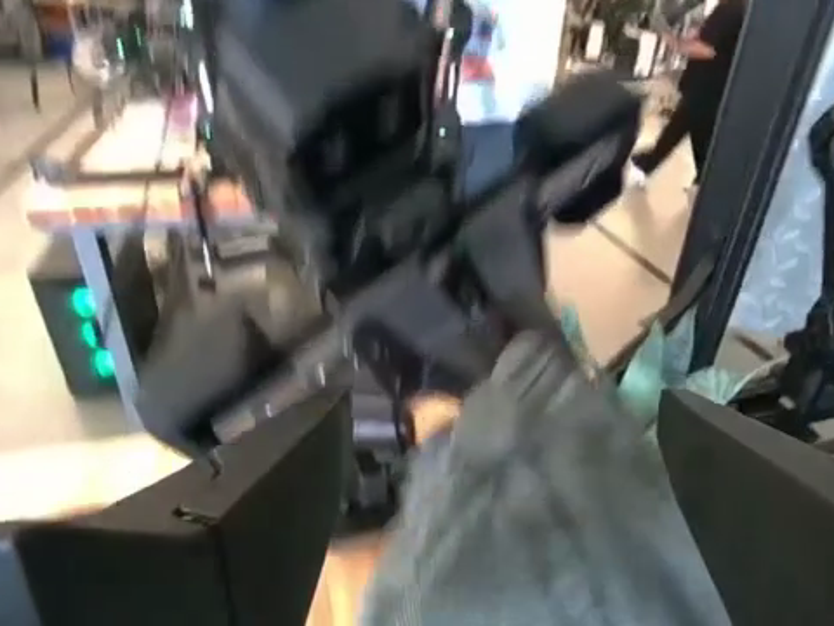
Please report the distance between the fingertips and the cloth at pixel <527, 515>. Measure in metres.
0.028 m
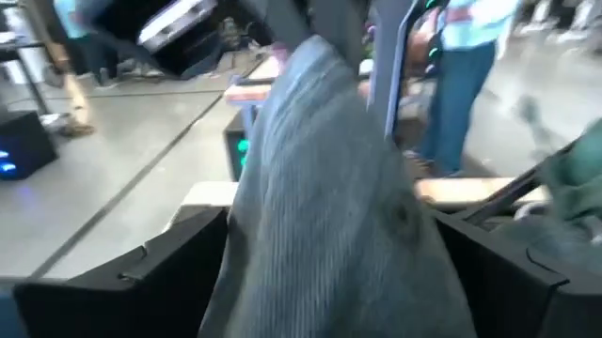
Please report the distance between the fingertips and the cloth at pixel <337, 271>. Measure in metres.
0.043 m
